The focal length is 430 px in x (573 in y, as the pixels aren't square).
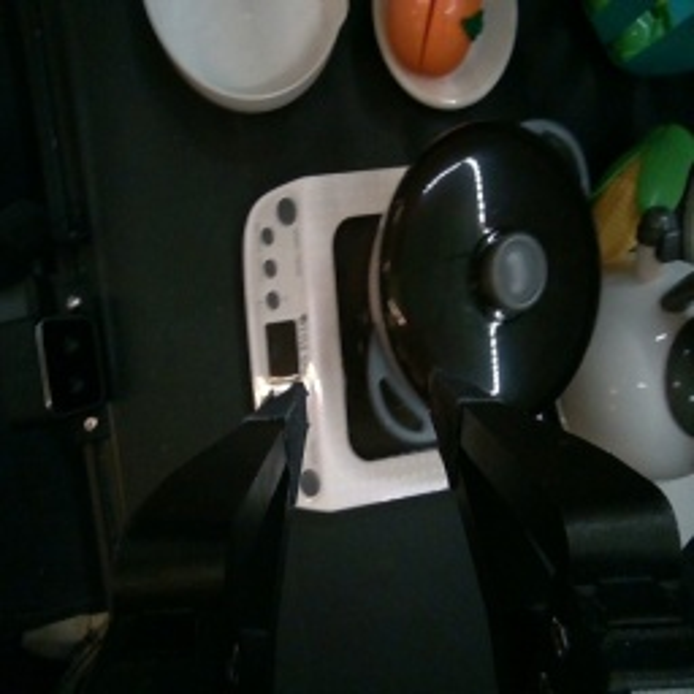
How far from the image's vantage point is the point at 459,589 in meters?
0.309

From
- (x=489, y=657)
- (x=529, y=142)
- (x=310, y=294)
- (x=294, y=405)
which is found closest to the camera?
(x=294, y=405)

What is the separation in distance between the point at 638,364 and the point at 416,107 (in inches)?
7.39

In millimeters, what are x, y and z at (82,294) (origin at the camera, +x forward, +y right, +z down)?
(262, -164, -29)

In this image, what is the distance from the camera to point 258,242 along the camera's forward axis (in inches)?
10.05

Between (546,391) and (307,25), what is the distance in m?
0.222

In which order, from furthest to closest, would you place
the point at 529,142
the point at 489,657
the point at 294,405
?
the point at 489,657 → the point at 529,142 → the point at 294,405

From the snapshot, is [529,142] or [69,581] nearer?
[529,142]

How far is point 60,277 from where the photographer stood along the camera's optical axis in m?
0.260

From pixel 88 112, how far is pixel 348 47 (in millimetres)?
168

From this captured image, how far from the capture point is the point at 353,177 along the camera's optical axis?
258 millimetres

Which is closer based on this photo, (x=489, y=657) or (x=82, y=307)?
(x=82, y=307)

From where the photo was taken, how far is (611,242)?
26.7cm

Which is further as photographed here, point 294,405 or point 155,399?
point 155,399

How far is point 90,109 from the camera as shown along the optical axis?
0.260 metres

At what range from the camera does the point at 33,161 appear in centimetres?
25.7

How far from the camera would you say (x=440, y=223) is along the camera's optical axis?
0.612 ft

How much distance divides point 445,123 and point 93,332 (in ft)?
0.825

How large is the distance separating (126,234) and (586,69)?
0.336 meters

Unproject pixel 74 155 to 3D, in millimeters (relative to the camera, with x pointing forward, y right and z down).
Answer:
(260, -168, -93)

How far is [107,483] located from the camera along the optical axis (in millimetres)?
268

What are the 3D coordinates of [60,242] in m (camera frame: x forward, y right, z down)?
(0.260, -0.176, -0.053)

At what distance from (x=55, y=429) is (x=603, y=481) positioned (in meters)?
0.293
